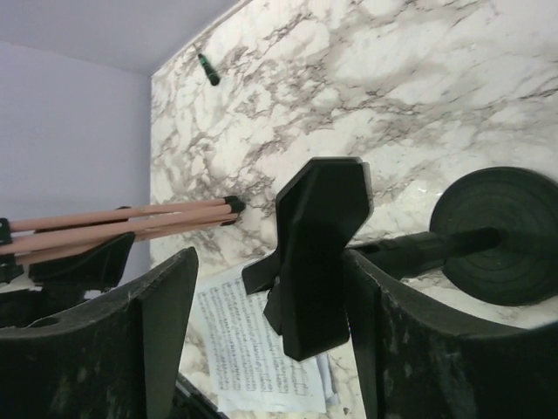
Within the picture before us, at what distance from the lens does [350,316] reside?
0.429ft

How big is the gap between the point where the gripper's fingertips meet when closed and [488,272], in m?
0.21

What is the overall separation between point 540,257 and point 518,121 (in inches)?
4.18

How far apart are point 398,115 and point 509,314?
0.21 metres

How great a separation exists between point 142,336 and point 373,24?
388 millimetres

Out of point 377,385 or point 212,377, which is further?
point 212,377

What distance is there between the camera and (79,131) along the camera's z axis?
81.9 cm

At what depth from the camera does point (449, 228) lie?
296mm

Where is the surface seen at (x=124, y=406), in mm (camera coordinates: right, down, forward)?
(-38, 46, 81)

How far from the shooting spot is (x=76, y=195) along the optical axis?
81.7 cm

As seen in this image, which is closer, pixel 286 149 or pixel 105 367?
pixel 105 367

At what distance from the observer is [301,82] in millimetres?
454

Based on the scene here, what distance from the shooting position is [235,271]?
574mm

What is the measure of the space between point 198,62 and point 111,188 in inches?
15.94

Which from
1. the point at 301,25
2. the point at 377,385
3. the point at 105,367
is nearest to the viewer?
the point at 105,367

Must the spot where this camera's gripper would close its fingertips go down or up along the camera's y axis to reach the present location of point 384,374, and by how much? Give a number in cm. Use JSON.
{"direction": "down", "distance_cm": 2.2}

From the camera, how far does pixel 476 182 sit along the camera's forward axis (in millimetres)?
282

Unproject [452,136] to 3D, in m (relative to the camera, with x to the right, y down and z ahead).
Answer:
(0.154, -0.068, 0.305)

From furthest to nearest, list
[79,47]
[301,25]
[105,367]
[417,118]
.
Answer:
[79,47]
[301,25]
[417,118]
[105,367]

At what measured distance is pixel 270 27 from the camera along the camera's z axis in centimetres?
50.3

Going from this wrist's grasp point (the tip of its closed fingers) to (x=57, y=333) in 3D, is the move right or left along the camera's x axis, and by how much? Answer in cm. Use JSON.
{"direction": "left", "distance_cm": 3.5}

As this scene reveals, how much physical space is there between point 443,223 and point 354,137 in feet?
0.47

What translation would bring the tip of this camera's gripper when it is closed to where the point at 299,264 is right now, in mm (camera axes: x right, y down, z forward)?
(13, 1, -13)

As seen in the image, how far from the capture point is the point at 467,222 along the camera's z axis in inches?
11.15

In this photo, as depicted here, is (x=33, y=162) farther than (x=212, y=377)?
Yes

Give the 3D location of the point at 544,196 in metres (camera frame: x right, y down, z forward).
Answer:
(0.190, -0.011, 0.244)

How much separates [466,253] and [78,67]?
3.048 feet
